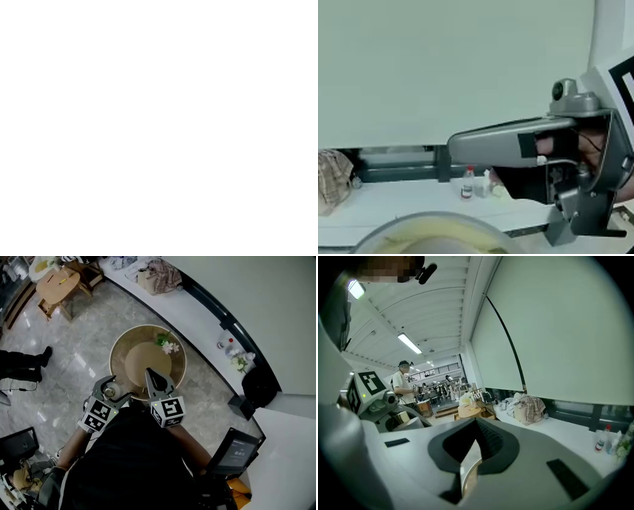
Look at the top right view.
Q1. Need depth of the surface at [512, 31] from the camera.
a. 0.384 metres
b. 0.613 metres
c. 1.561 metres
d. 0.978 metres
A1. d

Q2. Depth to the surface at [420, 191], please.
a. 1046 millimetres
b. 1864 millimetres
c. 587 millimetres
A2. a

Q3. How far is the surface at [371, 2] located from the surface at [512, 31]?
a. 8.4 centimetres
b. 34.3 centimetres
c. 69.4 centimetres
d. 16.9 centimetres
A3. c

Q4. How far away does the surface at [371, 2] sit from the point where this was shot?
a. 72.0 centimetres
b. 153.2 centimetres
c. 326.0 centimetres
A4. a

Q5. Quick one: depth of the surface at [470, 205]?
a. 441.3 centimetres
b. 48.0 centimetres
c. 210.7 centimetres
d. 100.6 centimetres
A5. d

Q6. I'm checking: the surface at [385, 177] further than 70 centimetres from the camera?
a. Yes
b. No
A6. a

